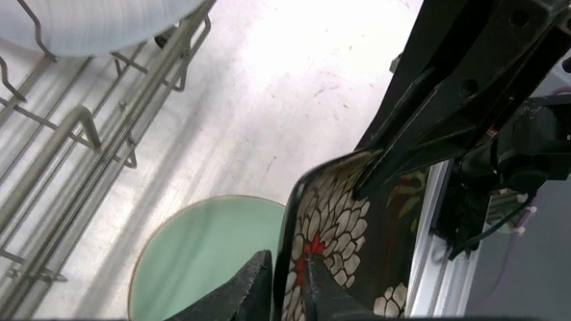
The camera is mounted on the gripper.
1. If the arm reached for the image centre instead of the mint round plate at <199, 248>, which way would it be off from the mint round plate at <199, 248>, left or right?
right
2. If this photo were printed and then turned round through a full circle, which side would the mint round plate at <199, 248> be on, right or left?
left
